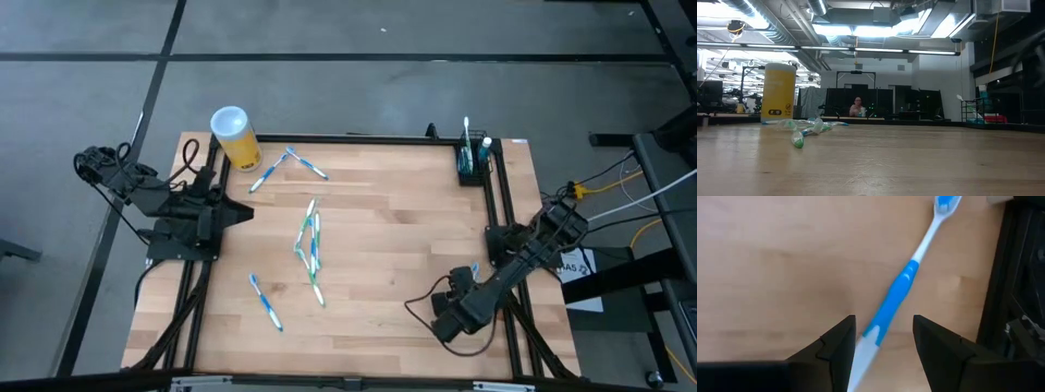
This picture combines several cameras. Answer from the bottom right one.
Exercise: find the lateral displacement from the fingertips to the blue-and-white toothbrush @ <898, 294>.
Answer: 8 millimeters right
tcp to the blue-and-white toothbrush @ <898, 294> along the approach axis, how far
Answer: 15 millimeters
